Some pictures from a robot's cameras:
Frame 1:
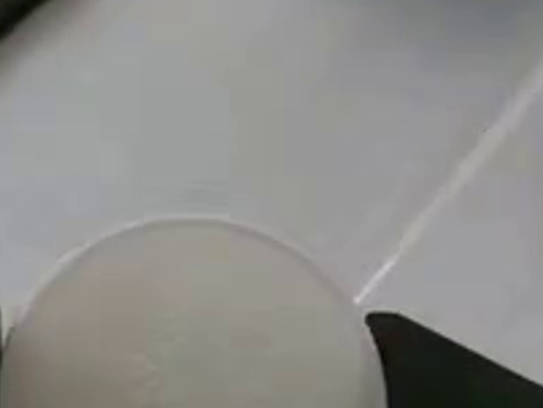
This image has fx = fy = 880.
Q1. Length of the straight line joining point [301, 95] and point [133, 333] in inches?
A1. 11.0

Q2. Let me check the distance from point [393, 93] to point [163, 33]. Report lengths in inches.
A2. 4.0

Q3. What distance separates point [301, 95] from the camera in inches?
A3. 14.8

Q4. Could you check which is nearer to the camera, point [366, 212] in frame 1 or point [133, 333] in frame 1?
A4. point [133, 333] in frame 1

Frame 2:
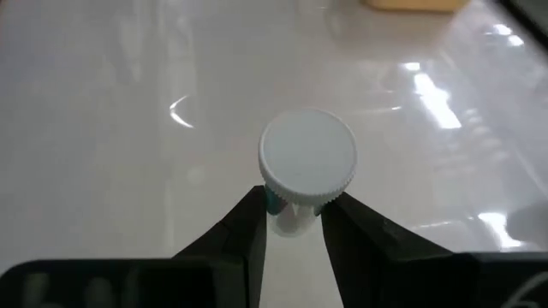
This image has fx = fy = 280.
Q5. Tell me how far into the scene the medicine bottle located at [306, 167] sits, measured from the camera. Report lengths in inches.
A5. 2.7

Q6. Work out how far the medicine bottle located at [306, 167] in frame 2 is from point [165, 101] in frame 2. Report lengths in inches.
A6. 9.0

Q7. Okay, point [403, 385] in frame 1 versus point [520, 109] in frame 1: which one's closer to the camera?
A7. point [403, 385] in frame 1

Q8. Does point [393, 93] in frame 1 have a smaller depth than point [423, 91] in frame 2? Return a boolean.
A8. False

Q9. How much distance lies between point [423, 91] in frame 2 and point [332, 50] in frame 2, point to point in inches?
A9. 4.6

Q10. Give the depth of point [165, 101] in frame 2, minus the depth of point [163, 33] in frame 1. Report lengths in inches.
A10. -4.9

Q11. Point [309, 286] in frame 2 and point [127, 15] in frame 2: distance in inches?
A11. 13.4

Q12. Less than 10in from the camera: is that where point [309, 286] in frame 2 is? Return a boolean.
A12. True

